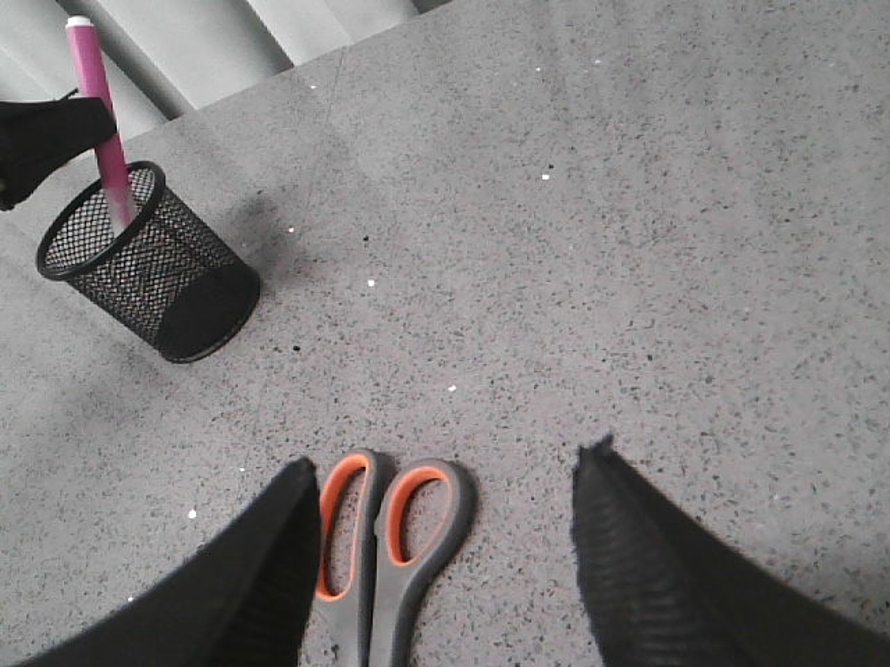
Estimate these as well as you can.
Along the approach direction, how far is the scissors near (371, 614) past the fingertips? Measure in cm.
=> 11.9 cm
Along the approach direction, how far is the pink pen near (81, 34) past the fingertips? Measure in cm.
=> 28.4 cm
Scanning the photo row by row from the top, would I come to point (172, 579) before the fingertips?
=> No
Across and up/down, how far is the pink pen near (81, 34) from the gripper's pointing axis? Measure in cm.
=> 18.5 cm left, 8.4 cm up
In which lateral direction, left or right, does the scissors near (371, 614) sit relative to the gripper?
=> Left
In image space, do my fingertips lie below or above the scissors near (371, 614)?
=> Above
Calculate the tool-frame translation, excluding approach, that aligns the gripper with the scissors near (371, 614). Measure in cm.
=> 3.1 cm left, 13.8 cm down
